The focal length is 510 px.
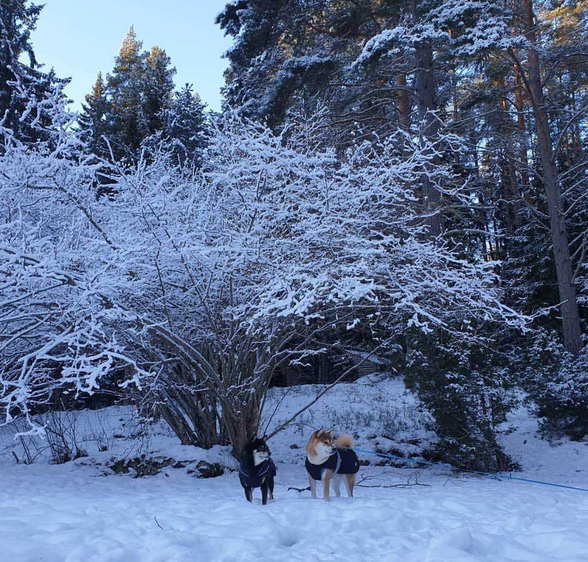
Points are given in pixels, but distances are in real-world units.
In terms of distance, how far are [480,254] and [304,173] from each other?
337 centimetres

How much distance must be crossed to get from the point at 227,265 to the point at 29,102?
118 inches

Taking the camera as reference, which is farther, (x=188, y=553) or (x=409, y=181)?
(x=409, y=181)

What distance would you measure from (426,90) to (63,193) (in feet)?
25.8

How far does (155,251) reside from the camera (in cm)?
620

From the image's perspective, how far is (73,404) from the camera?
394 inches

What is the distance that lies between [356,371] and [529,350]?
390 inches

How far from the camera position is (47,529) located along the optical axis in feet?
11.8

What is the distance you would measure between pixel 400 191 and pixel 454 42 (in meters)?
4.35

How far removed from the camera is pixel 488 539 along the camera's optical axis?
3.26 m

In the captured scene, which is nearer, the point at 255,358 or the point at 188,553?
the point at 188,553

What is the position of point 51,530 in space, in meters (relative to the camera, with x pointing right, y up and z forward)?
(-1.68, -1.73, 3.53)

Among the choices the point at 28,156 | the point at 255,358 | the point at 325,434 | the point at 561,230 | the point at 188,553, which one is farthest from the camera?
the point at 561,230

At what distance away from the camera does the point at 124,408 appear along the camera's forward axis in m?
13.3

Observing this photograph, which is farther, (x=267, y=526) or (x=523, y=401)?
(x=523, y=401)

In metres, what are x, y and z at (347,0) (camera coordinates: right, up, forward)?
(1.16, 6.06, 11.05)

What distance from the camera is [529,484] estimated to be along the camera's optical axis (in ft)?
21.6

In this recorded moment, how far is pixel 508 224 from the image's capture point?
21.9 m

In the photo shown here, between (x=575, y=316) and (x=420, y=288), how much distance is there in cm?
677

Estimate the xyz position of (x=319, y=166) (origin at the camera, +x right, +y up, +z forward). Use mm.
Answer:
(346, 1525, 6820)

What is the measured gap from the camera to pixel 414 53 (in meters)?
10.8

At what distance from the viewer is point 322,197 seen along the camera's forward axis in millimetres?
6668

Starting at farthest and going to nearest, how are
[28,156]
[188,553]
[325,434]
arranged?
[28,156] > [325,434] > [188,553]
